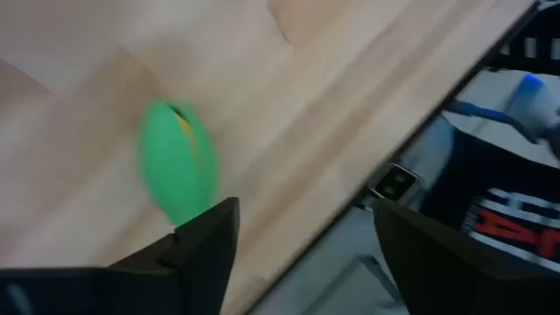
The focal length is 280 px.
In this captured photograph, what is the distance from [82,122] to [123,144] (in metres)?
0.032

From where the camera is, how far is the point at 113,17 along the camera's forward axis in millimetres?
190

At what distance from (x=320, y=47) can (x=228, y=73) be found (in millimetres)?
100

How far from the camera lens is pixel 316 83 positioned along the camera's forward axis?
29.8 cm

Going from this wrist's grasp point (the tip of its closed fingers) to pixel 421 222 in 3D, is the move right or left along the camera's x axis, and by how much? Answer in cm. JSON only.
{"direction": "right", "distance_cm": 3.1}

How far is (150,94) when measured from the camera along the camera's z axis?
0.724 ft

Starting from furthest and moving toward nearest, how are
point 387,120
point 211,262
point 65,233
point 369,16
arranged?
1. point 387,120
2. point 369,16
3. point 65,233
4. point 211,262

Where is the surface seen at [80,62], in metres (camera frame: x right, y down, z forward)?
(-0.138, -0.067, 0.191)

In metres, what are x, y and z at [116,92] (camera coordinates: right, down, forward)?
(-0.123, -0.050, 0.208)

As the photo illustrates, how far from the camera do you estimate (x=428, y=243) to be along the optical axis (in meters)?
0.073

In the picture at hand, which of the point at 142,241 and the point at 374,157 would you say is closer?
the point at 142,241

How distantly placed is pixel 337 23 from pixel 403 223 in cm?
25.3

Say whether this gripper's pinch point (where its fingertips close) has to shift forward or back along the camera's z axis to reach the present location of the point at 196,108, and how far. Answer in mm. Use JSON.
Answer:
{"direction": "forward", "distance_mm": 134}

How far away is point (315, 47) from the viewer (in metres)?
0.280

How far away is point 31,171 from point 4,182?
0.052 ft

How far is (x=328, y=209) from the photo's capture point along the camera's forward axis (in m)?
0.387

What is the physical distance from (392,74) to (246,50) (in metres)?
0.200

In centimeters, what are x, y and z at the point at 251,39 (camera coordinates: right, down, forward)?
(-2.7, -10.5, 24.5)

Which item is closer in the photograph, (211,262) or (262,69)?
(211,262)

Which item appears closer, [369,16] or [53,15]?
[53,15]

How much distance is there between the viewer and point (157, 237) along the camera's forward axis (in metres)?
0.271

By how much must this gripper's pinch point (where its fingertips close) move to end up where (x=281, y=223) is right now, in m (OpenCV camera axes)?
(-0.012, 0.059, 0.241)

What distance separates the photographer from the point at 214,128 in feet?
0.849

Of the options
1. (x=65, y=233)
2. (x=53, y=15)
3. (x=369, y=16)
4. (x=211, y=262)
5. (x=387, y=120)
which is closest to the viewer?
(x=211, y=262)

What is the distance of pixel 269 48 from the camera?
0.256 metres

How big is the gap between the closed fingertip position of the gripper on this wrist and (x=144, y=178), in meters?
0.162

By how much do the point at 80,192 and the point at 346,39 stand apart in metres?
0.284
